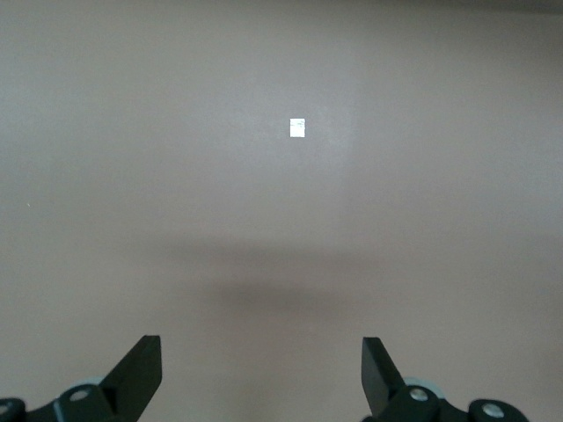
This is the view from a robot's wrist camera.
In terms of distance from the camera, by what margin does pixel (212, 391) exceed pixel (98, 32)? 8.3 cm
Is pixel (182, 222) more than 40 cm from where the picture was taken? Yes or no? yes
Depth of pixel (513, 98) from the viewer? 55.7 cm
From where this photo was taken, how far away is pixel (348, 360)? 61.9 cm
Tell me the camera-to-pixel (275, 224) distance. 58.7 cm
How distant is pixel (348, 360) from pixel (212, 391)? 25.9 cm
